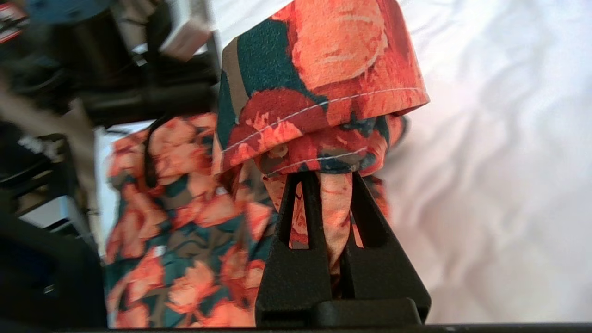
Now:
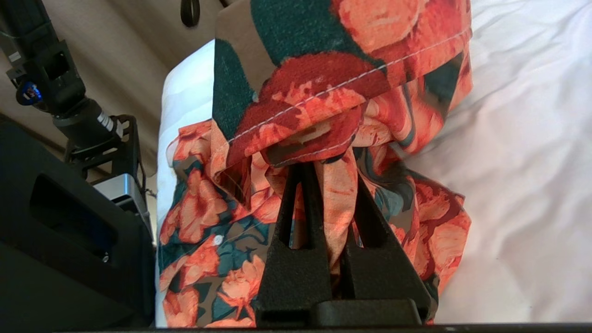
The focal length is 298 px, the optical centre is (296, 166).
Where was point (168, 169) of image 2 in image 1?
[107, 185]
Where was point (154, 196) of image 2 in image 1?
[97, 214]
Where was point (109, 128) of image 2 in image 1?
[35, 151]
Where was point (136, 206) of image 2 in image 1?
[76, 228]
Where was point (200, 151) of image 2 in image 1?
[130, 165]
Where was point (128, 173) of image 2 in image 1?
[65, 195]
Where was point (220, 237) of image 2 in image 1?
[162, 247]
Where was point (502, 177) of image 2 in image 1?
[412, 152]
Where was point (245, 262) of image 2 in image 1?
[188, 268]
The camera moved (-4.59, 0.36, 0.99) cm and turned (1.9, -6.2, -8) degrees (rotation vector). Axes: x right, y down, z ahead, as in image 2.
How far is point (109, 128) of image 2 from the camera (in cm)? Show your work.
In image 1: (35, 151)
Lens distortion: small
Corrected for the turn = (35, 151) rotated by (-1.9, 6.2, 8) degrees = (91, 131)
Disparity in x = 91 - 109 = -18 px
Pixels from centre = 91 - 296 = -205 px
Depth = (focal length * move right - pixels from centre * move ahead) / disparity = (298 * (-4.59) - (-205) * 0.99) / (-18) = (-1367.82 - (-202.95)) / (-18) = -1164.87 / (-18) = 64.7 cm
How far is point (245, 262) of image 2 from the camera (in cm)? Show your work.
In image 1: (188, 268)
Lens distortion: small
Corrected for the turn = (188, 268) rotated by (-1.9, 6.2, 8) degrees = (209, 262)
Disparity in x = 209 - 245 = -36 px
Pixels from centre = 209 - 296 = -87 px
Depth = (focal length * move right - pixels from centre * move ahead) / disparity = (298 * (-4.59) - (-87) * 0.99) / (-36) = (-1367.82 - (-86.13)) / (-36) = -1281.69 / (-36) = 35.6 cm
